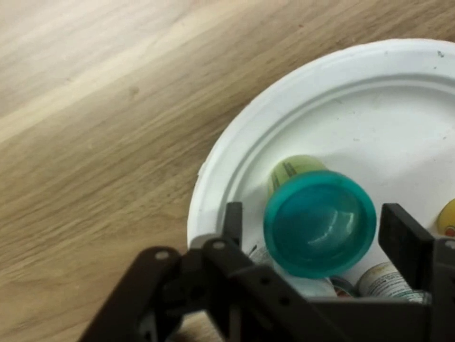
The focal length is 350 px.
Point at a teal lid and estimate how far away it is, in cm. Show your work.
Location: (320, 213)
Opposite edges: (263, 230), (375, 217)
Size in pixels = sqrt((375 - 263)^2 + (230 - 217)^2) = 113 px
Real size ≈ 5.0 cm
Depth = focal length * real size / size in pixels = 350 * 5.0 / 113 = 15.5 cm
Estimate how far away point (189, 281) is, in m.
0.11
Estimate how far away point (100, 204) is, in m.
0.21
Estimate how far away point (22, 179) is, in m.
0.20
